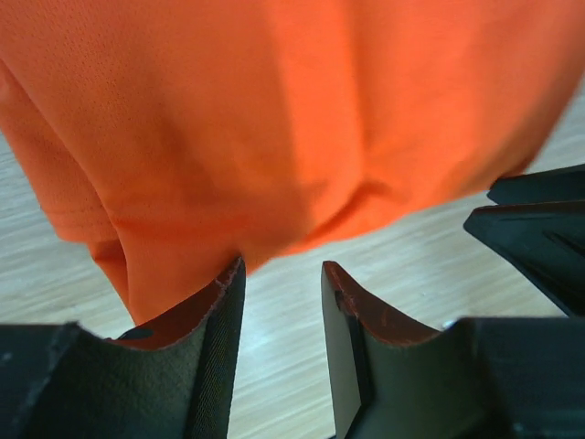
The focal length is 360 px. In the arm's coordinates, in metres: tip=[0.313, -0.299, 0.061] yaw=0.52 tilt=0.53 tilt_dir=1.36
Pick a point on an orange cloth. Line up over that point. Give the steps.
Orange cloth: at (186, 134)
Spot straight below the gripper: (271, 245)
Gap right in the image ≈ -0.031 m
Gap up in the image ≈ 0.051 m
Image right, in the arm's axes = (cos(yaw), sin(yaw)) = (cos(0.52), sin(0.52)) = (0.868, 0.497)
Image up, in the arm's axes = (-sin(yaw), cos(yaw)) = (-0.497, 0.868)
Move = gap right × image right + gap up × image up = -0.031 × (0.868, 0.497) + 0.051 × (-0.497, 0.868) = (-0.052, 0.029) m
Goal = tip + move = (0.313, -0.299) + (-0.052, 0.029) = (0.261, -0.270) m
Length of the move = √((-0.052)² + 0.029²) = 0.060 m
Already lined up (within 0.02 m)? 0.060 ≥ 0.02, so no
